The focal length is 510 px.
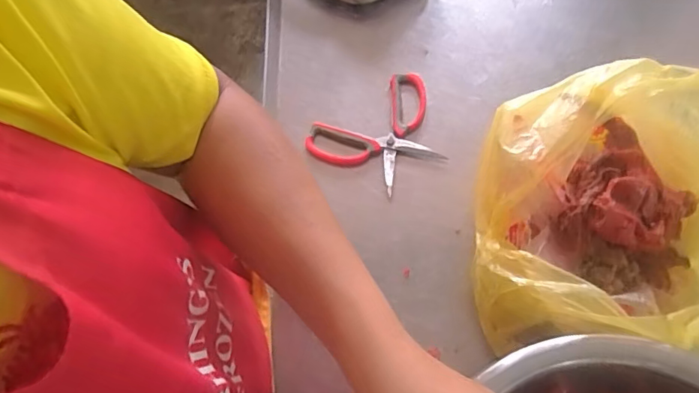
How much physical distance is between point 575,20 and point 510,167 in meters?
0.28

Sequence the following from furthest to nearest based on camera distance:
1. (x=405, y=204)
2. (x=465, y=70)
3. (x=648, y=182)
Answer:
(x=465, y=70) → (x=405, y=204) → (x=648, y=182)

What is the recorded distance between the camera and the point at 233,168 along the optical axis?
0.31 m

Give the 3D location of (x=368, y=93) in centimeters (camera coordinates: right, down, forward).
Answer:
(2.2, -11.7, 57.4)

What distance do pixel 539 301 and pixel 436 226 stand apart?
149mm

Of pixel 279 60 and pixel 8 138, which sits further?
pixel 279 60

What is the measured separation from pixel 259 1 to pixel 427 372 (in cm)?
162.2

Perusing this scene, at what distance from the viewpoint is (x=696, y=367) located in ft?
1.13

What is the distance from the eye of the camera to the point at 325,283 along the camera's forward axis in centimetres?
27.9

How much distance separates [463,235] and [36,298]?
0.39 m

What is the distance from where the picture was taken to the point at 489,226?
449 millimetres

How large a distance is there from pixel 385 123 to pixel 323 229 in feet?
0.93

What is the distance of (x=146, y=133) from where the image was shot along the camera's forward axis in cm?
28.2

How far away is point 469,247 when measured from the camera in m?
0.50

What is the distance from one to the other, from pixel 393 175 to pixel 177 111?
27.9 cm

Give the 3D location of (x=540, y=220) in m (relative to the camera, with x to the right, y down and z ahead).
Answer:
(0.162, 0.020, 0.428)

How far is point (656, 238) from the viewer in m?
0.38

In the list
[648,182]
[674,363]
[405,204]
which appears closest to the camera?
[674,363]

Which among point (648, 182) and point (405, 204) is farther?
point (405, 204)

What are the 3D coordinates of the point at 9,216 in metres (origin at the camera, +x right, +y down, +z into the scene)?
(-0.122, 0.007, 0.182)

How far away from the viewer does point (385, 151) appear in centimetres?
53.7

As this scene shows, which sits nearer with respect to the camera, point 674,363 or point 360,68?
point 674,363

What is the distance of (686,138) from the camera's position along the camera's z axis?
17.23 inches
